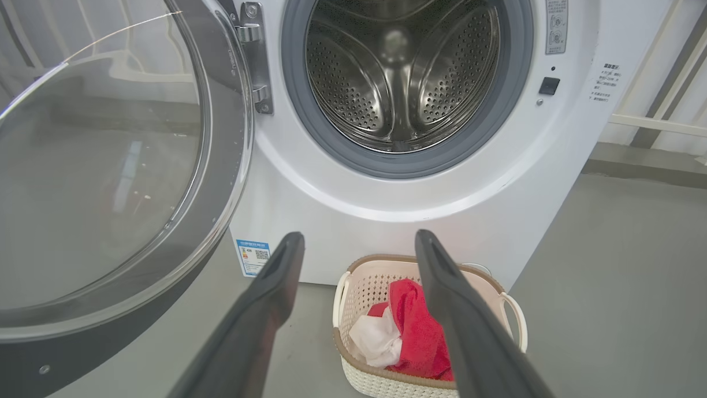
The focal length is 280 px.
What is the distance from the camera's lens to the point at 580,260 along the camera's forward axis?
0.834 m

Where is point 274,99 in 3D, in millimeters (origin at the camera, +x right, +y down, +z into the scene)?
(-120, -152, 436)

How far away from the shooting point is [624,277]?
79.7 centimetres

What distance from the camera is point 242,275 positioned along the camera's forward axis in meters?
0.626

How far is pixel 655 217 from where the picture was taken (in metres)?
1.104

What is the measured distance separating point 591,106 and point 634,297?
73.6 centimetres

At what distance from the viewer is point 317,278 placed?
619mm

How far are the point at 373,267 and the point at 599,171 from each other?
1267 millimetres

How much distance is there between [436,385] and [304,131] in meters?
0.434

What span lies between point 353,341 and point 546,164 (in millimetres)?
436

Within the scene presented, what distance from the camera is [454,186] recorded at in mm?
480

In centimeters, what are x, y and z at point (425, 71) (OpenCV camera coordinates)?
(18.0, -31.5, 70.3)

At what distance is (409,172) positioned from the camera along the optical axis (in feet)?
1.586

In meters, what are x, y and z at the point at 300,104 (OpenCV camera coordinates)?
(-0.081, -0.145, 0.441)

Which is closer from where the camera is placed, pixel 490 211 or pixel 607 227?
pixel 490 211

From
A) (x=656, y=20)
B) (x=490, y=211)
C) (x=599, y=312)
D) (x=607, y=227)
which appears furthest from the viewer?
(x=607, y=227)

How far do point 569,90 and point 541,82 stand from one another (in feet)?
0.127

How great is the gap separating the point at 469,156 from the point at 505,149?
0.053m

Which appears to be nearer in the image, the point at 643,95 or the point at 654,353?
the point at 654,353

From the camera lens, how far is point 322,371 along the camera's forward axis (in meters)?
0.497

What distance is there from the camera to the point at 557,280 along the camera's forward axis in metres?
0.750

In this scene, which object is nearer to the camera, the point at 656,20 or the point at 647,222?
the point at 656,20

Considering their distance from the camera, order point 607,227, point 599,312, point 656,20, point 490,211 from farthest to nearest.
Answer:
point 607,227
point 599,312
point 490,211
point 656,20
